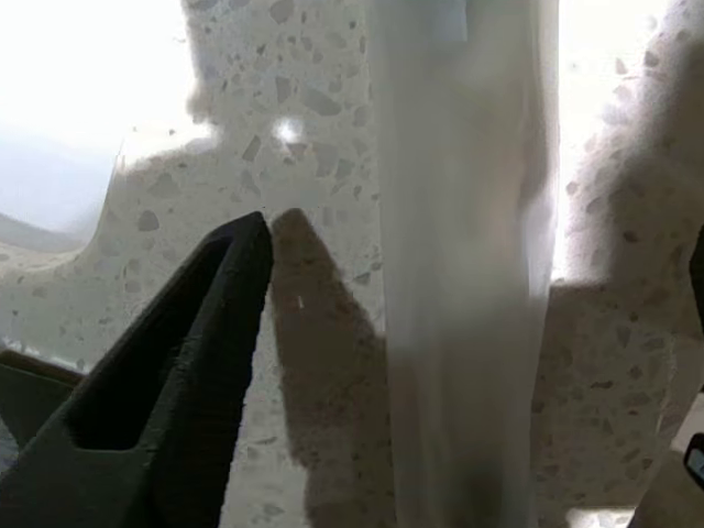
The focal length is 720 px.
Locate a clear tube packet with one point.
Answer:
(468, 292)

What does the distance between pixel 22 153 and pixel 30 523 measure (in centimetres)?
8.2

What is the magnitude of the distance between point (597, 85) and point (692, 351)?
5.9cm

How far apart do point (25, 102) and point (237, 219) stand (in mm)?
43

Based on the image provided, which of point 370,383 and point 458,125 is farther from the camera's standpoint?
point 370,383

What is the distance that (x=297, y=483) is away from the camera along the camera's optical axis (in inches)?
6.11

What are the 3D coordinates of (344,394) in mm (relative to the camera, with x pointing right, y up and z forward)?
(-1, -27, 149)

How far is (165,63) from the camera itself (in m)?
0.132

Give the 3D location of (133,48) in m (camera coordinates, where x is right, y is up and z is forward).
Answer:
(-0.038, 0.038, 0.131)

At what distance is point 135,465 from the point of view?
0.268ft

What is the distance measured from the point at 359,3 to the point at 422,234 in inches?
1.65

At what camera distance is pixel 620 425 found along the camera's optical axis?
149mm

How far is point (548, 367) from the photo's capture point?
146 millimetres

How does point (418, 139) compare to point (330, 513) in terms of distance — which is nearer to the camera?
point (418, 139)

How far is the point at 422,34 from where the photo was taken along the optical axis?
11.5cm

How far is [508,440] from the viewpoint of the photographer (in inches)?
5.19

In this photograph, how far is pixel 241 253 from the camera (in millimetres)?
119

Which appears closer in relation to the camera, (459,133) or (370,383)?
(459,133)
